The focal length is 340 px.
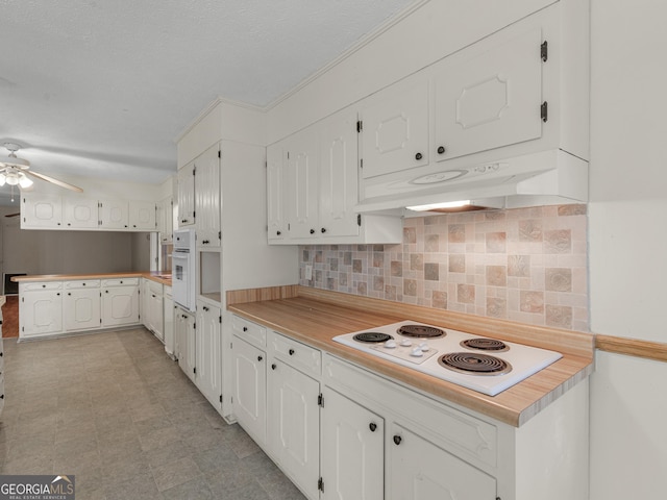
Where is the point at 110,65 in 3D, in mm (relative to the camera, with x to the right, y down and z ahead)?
(-1417, -1178, 2143)

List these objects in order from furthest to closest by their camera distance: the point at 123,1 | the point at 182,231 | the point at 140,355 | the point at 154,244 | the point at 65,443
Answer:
the point at 154,244, the point at 140,355, the point at 182,231, the point at 65,443, the point at 123,1

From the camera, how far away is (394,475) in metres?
1.25

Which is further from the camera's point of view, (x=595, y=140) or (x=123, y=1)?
(x=123, y=1)

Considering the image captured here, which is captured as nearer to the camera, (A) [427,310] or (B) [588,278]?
(B) [588,278]

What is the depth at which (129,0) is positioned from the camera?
158 centimetres

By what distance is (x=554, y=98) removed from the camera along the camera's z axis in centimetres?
114

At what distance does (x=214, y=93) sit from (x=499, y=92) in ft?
6.74

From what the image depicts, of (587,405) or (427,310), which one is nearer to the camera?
(587,405)

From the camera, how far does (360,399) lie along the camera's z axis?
1404mm

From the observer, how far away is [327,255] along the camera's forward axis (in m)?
2.66

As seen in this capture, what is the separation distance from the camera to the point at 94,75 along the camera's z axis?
227cm

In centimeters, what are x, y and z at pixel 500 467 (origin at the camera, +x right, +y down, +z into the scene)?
(46, 60, 93)

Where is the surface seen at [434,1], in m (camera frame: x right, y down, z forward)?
(0.45, -1.12, 1.51)

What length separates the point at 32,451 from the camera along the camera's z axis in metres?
2.24

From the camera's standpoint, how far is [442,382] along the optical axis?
3.49 ft

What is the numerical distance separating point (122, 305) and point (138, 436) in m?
3.47

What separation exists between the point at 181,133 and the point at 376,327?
9.20 feet

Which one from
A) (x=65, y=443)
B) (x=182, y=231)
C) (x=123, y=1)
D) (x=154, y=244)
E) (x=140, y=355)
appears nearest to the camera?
(x=123, y=1)

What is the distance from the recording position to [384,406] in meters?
1.29

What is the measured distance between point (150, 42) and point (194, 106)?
2.84 ft

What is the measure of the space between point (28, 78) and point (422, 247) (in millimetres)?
2849

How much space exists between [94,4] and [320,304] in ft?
6.90
